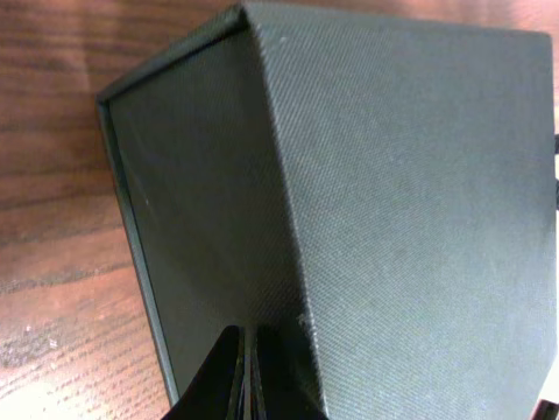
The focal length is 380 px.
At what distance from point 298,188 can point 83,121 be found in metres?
0.088

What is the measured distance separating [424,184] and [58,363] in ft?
0.422

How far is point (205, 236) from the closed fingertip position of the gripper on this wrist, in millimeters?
29

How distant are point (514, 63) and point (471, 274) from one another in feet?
0.307

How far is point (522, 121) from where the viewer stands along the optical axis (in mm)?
176

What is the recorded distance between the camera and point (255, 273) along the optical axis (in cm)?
8.6

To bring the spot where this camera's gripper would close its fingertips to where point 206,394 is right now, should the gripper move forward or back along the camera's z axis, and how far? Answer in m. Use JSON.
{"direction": "back", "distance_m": 0.035}

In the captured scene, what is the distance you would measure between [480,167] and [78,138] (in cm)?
14.2

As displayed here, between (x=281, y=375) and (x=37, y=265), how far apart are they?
9.1cm

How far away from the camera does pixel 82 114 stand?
0.401 feet

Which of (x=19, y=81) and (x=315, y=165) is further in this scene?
(x=19, y=81)

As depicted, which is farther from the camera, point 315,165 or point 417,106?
point 417,106

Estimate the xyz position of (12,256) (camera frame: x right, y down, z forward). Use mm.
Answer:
(-82, 14, 108)

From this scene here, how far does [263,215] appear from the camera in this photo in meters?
0.080

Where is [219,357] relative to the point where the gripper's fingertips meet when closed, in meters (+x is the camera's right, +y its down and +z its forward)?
(-0.002, -0.005, -0.022)

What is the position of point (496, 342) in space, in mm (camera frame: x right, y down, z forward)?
(84, 52, 155)

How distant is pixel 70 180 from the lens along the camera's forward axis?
120 millimetres

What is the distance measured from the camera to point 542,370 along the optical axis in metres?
0.199

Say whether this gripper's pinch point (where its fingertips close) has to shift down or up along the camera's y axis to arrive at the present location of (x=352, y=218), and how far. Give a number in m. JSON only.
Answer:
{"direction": "up", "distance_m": 0.032}

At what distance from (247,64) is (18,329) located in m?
0.106

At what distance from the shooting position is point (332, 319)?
84 millimetres

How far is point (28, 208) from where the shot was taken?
111 millimetres

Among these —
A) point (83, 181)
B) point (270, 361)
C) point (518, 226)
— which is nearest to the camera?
point (270, 361)

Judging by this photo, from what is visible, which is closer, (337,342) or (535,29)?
(337,342)

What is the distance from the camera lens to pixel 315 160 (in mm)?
80

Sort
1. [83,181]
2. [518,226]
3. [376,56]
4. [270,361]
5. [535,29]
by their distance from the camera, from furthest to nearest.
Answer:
[535,29]
[518,226]
[83,181]
[376,56]
[270,361]

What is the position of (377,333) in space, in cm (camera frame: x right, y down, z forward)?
(2.4, 3.0, 9.6)
